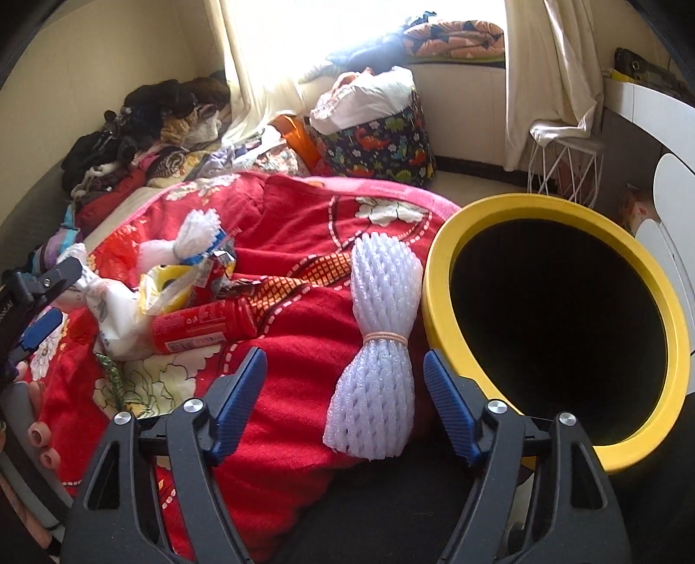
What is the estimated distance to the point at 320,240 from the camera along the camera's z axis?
259 mm

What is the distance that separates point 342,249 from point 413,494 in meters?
0.202

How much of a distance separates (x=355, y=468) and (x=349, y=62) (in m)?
1.629

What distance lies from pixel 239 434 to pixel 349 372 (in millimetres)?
78

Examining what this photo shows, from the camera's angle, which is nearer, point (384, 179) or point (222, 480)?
point (222, 480)

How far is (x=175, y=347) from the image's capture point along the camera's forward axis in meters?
0.174

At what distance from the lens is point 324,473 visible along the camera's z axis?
0.431 feet

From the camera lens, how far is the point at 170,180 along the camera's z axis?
1252mm

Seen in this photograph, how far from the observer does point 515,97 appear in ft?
2.334

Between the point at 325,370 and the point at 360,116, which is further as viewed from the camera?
the point at 360,116

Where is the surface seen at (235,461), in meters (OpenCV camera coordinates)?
(-0.064, 0.103, 0.120)

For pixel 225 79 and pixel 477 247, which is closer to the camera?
pixel 477 247

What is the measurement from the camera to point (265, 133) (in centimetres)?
126.9

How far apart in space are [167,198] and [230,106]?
1.337 meters

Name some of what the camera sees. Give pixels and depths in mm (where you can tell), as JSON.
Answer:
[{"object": "tied white foam net", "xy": [378, 343]}, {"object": "yellow-rimmed black bin", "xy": [560, 330]}, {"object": "dinosaur-print basket", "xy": [378, 139], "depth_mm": 964}, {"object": "white wire stool", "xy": [565, 169]}]

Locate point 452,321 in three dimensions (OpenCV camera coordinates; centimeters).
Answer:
(6.2, 2.1, 14.6)

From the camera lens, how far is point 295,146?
139.3cm

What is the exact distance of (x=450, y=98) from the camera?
100.1cm
